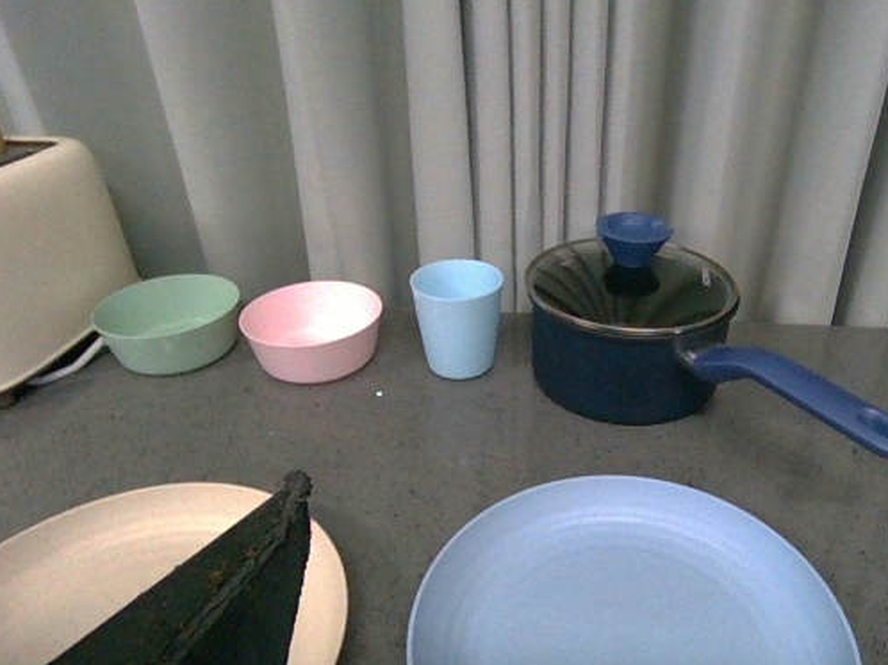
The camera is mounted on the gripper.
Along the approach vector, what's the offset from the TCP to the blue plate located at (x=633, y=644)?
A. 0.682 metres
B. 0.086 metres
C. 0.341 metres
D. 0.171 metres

D.

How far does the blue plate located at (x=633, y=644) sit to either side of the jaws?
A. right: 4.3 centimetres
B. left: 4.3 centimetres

A.

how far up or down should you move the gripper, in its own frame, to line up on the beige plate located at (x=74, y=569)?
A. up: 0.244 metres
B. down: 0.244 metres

B.

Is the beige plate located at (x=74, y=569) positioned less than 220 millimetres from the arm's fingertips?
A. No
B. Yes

A.

